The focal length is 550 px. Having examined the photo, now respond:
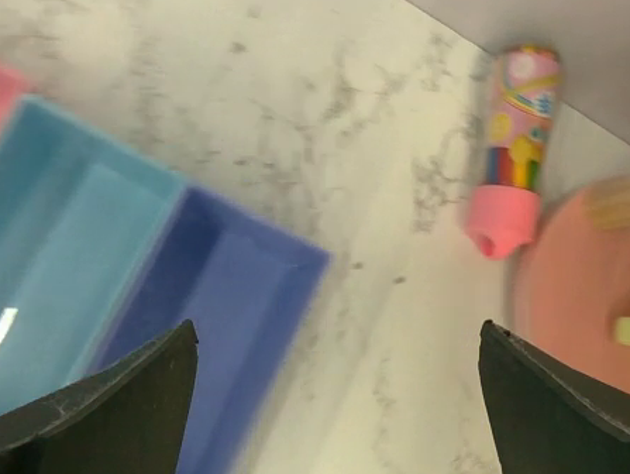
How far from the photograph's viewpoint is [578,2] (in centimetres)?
30.8

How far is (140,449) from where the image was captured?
0.356ft

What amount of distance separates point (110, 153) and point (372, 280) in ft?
0.540

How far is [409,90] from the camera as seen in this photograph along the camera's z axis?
1.181 feet

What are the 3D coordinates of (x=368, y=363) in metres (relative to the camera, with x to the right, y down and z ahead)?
(0.033, 0.076, 0.330)

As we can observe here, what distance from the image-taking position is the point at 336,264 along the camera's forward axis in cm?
33.3

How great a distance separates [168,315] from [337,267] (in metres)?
0.101

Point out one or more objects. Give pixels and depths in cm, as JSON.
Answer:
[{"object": "pink multicoloured stubby eraser", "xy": [515, 148], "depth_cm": 32.9}, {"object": "pink round shelf", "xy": [599, 275], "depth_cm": 34.3}]

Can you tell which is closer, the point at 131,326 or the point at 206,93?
the point at 131,326

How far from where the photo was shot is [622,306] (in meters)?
0.345

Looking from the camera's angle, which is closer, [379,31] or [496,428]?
[496,428]

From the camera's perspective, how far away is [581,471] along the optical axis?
0.272ft

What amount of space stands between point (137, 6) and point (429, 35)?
0.183 meters

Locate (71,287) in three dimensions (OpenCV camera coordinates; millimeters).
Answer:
(-127, 26, 293)

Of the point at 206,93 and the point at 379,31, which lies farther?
the point at 379,31

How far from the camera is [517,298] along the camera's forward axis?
33.8 cm

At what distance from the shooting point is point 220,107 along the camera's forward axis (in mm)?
328

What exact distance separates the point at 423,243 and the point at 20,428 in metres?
0.290
